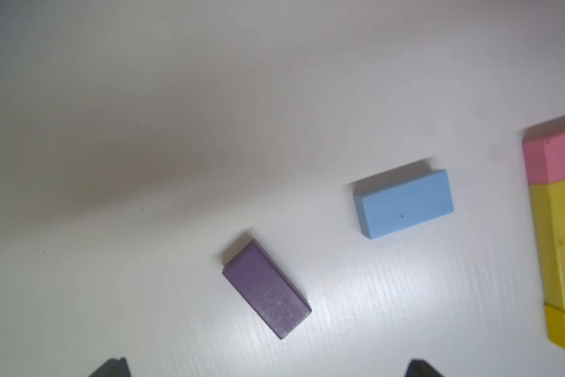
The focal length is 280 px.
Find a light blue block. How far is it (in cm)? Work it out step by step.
Location: (404, 205)
Endpoints: (358, 218), (450, 191)
Span in pixels = √((450 − 358)² + (218 − 191)²) = 96 px
Actual span ≈ 6.2 cm
Distance = focal length × actual span ÷ span in pixels = 280 × 6.2 ÷ 96 = 18.1 cm
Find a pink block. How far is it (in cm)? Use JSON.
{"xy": [563, 155], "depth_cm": 19.0}
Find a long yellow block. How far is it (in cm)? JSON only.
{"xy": [560, 201], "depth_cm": 19.5}
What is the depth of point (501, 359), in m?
0.221
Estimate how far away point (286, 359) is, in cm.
21.0
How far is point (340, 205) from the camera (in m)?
0.198
